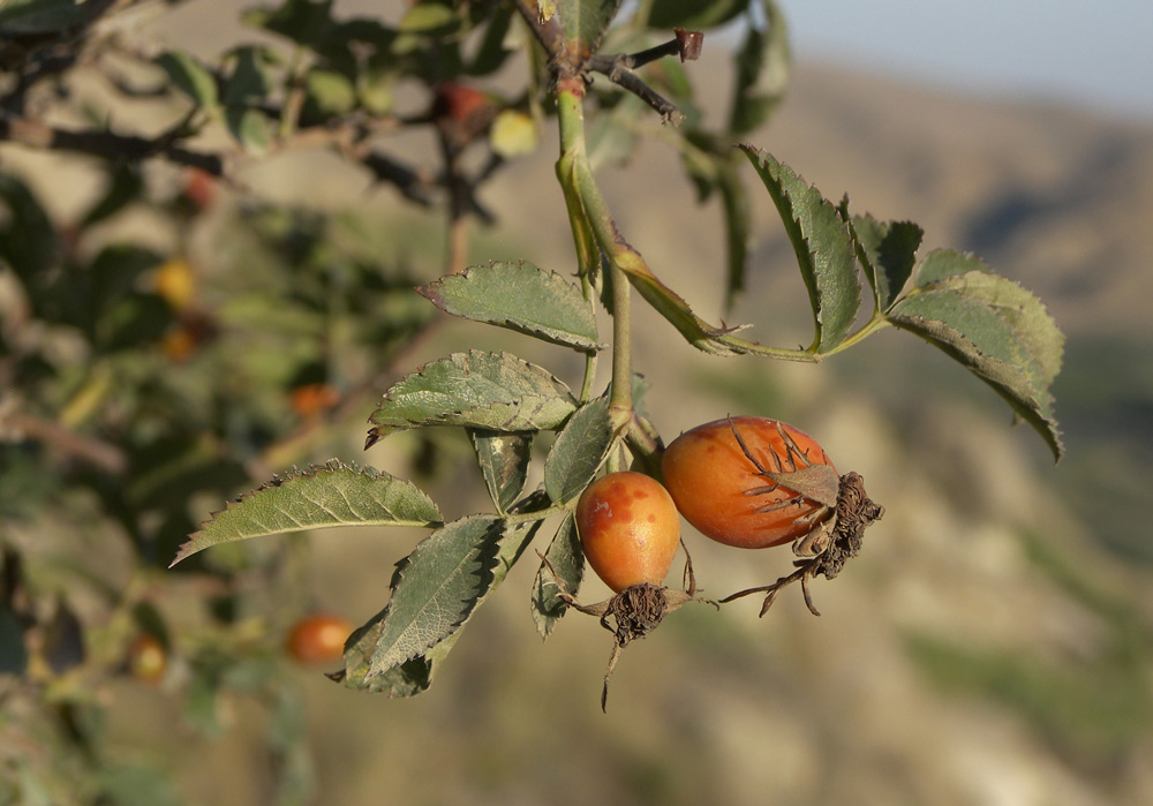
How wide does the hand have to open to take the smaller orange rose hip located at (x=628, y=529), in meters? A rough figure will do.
roughly 0.01 meters
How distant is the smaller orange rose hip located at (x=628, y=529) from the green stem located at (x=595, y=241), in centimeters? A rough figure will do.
roughly 3 centimeters
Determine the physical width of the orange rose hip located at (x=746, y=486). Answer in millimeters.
roughly 14 millimeters
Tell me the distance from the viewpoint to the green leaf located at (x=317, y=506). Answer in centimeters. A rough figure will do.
roughly 15 centimeters
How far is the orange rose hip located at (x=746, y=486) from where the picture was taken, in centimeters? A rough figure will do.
roughly 15 centimeters
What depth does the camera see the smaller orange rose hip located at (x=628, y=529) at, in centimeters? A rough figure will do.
roughly 15 centimeters
